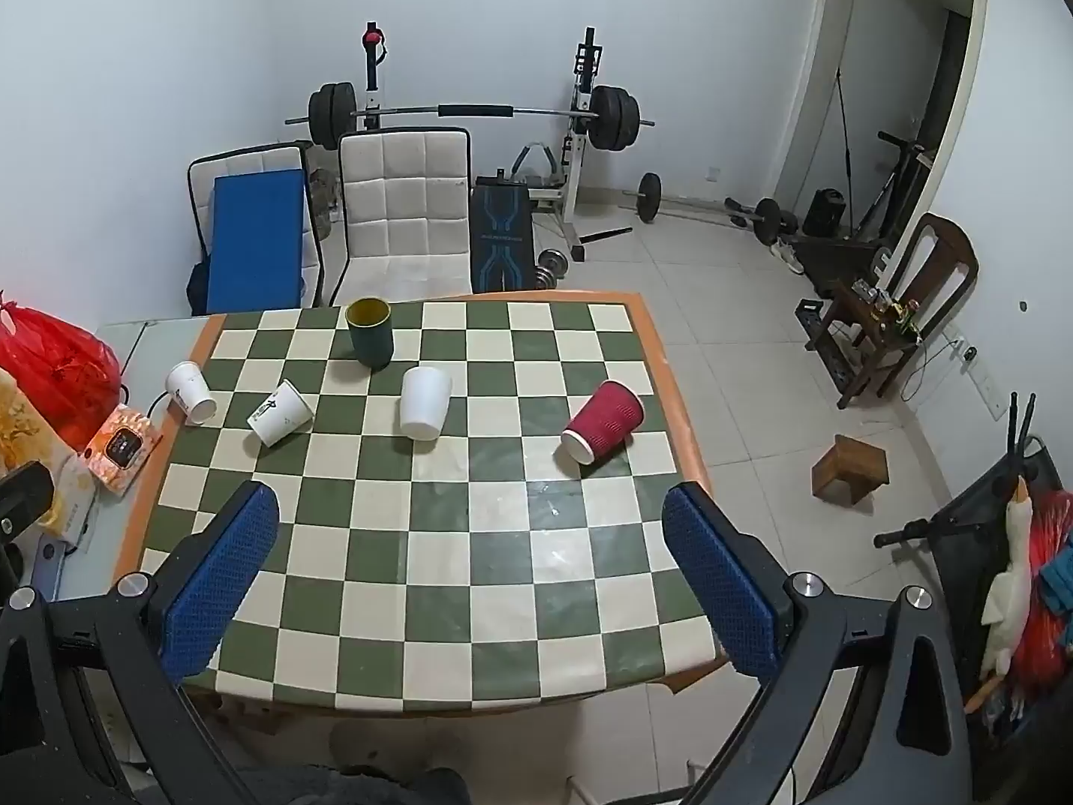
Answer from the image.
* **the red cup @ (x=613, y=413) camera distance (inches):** 24.0
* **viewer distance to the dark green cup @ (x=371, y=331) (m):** 0.680
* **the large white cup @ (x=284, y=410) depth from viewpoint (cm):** 61.6
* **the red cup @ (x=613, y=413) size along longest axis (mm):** 123
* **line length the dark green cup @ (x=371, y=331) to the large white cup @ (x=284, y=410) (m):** 0.174
